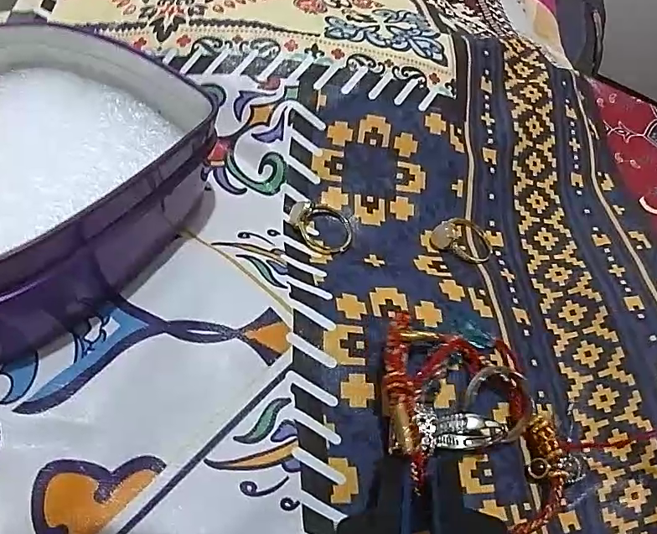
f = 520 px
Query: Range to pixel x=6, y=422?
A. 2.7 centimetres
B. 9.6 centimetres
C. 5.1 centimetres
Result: B
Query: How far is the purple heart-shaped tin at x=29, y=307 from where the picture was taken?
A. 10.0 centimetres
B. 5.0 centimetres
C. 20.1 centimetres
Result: A
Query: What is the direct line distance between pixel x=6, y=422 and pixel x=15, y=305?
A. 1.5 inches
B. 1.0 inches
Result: B
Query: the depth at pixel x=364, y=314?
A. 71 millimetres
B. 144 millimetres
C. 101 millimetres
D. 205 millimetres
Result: B
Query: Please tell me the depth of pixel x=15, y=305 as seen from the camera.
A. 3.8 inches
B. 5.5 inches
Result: A
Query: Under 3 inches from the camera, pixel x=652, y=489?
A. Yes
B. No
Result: B
